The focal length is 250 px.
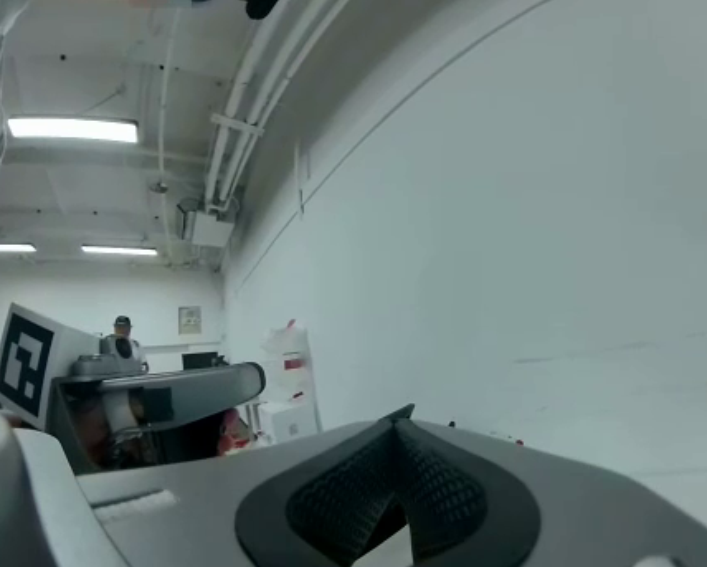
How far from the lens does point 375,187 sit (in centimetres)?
105.8

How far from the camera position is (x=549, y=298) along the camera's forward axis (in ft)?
1.601

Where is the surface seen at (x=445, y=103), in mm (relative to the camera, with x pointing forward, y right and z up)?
(760, 307, 658)

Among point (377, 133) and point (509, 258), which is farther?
point (377, 133)

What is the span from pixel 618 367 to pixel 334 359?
1168 mm

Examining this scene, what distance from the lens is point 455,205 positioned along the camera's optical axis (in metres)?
0.727

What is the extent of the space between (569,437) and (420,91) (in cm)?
127.0

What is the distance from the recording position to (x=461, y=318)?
0.691 m

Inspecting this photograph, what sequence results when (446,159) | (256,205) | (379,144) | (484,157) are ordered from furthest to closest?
(256,205)
(379,144)
(446,159)
(484,157)

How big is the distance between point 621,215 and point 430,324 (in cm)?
61.5

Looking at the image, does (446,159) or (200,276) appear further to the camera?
(200,276)

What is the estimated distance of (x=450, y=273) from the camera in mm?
732

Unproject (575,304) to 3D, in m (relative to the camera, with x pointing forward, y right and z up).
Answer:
(0.435, 0.501, -0.045)

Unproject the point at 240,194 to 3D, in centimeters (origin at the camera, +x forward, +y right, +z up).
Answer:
(320.1, -152.1, 118.0)

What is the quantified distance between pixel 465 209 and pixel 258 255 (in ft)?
7.593

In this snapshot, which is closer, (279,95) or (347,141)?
(347,141)

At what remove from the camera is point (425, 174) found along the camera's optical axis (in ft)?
2.730

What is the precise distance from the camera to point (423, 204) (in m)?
0.833

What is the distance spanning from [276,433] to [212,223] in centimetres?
268.5

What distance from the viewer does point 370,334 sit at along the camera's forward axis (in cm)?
104.1

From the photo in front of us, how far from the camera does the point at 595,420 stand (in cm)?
36.1

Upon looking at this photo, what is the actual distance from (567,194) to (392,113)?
83.9 centimetres

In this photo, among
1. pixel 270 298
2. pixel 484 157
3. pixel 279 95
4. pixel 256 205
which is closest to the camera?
pixel 484 157
